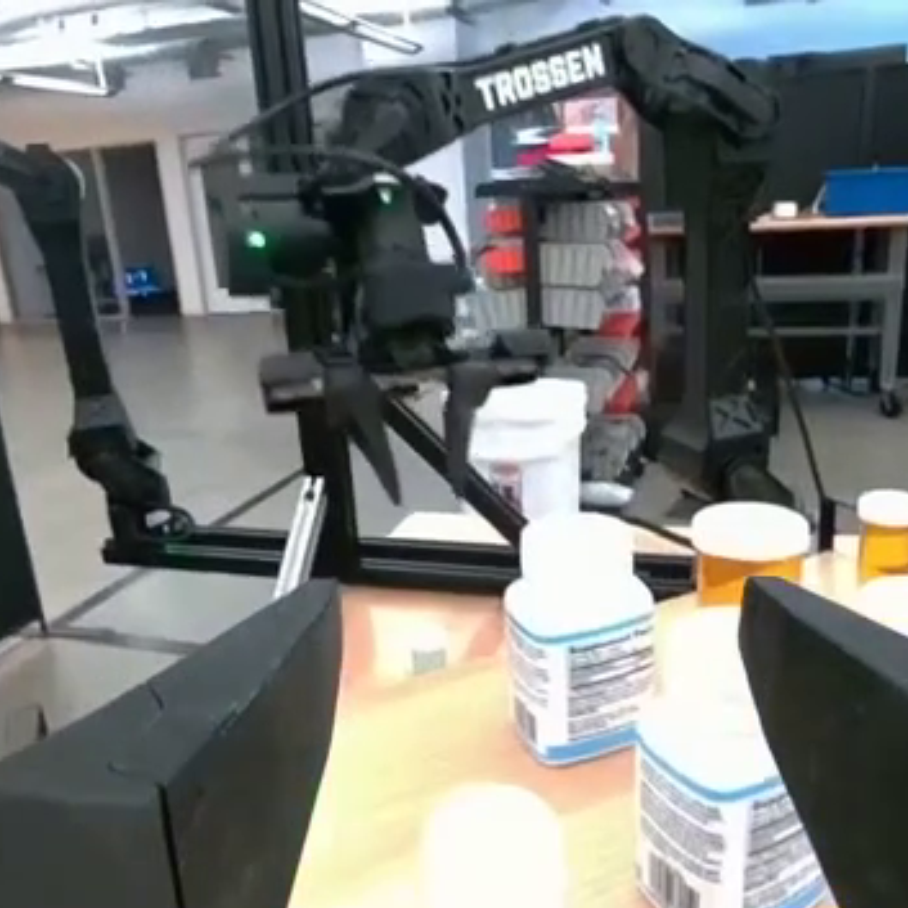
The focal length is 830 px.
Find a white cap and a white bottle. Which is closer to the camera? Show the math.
White cap: at (754, 531), depth ≈ 32.8 cm
White bottle: at (577, 603), depth ≈ 28.2 cm
Comparison: 28.2 < 32.8
Closer to the camera: white bottle
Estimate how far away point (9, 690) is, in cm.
222.3
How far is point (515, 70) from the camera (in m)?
0.542
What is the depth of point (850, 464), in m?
3.383
